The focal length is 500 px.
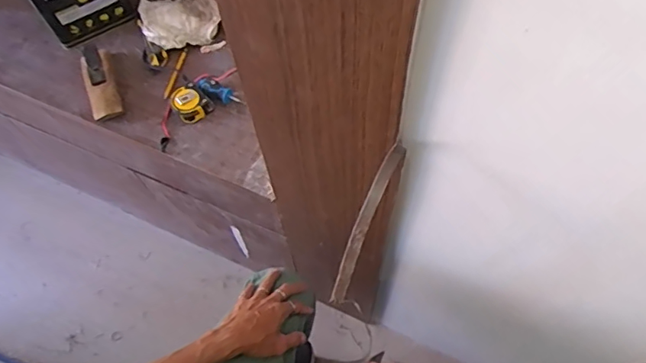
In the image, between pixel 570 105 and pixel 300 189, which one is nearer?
pixel 570 105

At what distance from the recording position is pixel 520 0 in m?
0.334

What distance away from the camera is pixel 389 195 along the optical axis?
63.2 centimetres

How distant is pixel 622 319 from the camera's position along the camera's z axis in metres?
0.682

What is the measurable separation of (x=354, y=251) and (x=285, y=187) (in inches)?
12.23

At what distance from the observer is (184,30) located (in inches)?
39.28

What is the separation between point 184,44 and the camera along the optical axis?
1.003m

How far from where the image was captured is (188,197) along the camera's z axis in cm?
108.6

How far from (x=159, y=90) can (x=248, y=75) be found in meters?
0.497

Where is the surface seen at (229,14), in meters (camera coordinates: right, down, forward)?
(-0.088, -0.157, 0.468)

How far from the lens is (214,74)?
95.8cm

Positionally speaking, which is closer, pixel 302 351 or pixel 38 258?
pixel 302 351

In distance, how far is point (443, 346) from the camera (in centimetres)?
125.8

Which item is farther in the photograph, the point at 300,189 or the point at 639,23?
the point at 300,189

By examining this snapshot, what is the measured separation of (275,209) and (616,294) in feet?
1.783

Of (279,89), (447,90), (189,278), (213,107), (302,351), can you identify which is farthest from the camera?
(189,278)

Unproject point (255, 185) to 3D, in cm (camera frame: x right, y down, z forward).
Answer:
(-11.9, 0.7, 87.6)

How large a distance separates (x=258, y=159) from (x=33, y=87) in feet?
1.648

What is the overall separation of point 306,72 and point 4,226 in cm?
151.0

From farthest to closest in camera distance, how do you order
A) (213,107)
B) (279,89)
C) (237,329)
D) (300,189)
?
1. (213,107)
2. (300,189)
3. (237,329)
4. (279,89)

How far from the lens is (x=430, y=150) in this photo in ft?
1.756

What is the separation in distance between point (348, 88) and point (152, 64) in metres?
0.644

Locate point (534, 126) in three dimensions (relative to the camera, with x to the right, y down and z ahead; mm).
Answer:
(181, -47, 426)
